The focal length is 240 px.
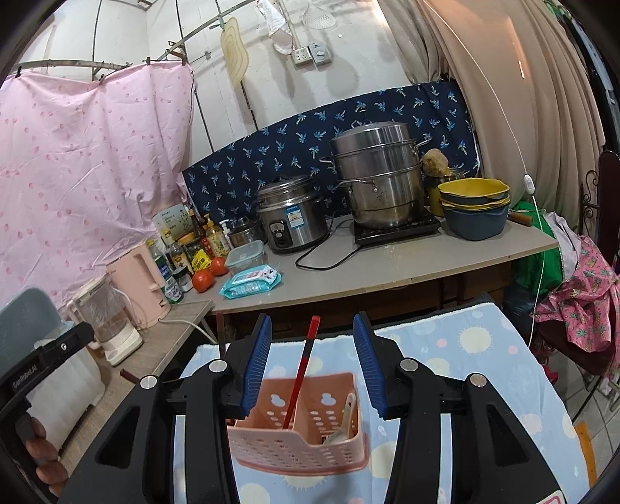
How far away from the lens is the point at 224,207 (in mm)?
1206

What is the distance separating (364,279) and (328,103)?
2.915 ft

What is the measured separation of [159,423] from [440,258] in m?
0.65

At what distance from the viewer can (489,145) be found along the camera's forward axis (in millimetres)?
703

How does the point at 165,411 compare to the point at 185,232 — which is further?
the point at 185,232

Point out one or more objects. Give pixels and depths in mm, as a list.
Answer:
- basket (298, 446): 178 mm
- bench (387, 267): 611 mm

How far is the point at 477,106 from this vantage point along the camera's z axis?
640 millimetres

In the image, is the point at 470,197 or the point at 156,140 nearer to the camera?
the point at 470,197

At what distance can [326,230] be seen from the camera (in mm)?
936

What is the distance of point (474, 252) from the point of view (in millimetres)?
538

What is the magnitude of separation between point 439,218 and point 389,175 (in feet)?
1.01

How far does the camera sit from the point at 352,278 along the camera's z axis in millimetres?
613

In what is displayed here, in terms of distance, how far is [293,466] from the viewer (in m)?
0.21

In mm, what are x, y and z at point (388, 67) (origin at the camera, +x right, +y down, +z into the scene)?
(374, -940, 843)

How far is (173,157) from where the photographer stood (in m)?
1.00

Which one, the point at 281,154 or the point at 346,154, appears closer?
the point at 346,154

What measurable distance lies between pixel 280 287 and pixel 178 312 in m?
0.34

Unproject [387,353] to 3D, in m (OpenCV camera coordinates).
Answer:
(0.029, 0.036, 0.085)
